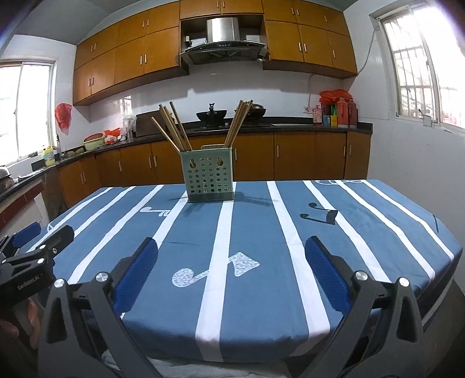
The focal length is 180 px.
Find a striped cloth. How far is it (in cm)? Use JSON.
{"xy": [231, 289], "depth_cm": 22.0}
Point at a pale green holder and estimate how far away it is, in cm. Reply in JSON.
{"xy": [207, 167], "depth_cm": 45.5}
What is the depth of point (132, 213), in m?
0.438
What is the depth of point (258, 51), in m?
1.472
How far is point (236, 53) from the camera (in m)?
1.534
